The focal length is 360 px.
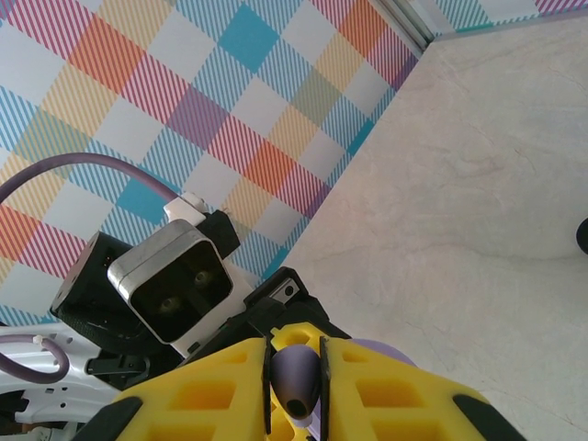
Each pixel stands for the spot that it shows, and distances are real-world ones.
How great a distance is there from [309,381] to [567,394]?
1.141 ft

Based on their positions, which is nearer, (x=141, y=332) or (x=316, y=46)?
(x=141, y=332)

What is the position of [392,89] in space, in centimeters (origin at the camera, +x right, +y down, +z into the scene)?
(23.4, -30.0, 81.4)

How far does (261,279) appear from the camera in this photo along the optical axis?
83.7 centimetres

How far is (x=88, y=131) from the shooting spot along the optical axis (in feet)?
2.015

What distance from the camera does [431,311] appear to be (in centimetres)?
44.9

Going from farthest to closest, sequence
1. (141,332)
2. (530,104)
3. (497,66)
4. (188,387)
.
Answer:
(497,66)
(530,104)
(141,332)
(188,387)

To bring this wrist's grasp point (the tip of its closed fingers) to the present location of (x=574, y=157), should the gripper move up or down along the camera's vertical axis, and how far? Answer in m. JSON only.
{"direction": "up", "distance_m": 0.108}

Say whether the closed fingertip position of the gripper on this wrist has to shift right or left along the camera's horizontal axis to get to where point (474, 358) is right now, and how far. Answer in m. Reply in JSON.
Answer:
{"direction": "right", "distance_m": 0.196}

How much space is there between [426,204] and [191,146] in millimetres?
435

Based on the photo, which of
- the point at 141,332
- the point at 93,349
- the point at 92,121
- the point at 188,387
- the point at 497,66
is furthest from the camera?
the point at 92,121

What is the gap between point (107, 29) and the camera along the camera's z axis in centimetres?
58.1

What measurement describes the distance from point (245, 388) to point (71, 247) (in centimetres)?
71.4

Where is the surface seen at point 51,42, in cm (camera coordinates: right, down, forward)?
(-37.1, -28.0, 55.9)

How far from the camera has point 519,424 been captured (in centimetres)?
32.4

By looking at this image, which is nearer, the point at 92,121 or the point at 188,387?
the point at 188,387

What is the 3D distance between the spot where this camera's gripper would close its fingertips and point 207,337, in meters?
0.116

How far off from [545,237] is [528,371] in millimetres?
142

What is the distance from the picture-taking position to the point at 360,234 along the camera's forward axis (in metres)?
0.622

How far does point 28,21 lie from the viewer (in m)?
0.541

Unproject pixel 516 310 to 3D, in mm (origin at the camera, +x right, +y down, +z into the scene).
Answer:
(237, 93, 374)

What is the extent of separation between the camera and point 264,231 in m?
0.801

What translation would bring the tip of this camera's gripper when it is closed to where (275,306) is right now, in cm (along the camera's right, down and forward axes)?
(-0.9, 0.9, 9.4)

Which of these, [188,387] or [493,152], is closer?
[188,387]

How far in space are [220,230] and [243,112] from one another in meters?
0.576

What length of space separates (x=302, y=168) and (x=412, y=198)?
287 millimetres

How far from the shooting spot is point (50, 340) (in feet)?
1.033
